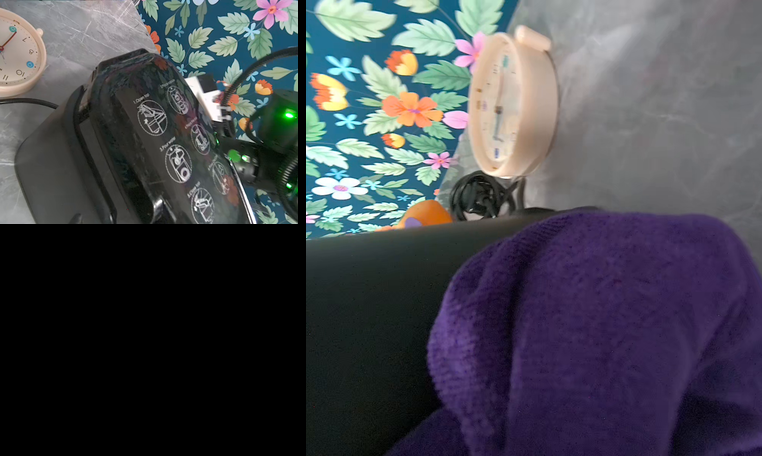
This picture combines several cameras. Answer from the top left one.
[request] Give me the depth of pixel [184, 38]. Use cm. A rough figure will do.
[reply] Around 58cm.
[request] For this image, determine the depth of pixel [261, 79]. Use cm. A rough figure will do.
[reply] Around 51cm.
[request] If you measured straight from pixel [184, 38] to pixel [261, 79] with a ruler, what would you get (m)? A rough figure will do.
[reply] Around 0.22m.
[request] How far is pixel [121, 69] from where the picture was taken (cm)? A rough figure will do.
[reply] Around 15cm.
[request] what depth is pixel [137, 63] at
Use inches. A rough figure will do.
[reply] Around 6in.
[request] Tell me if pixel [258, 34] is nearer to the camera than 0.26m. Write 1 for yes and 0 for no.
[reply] 0
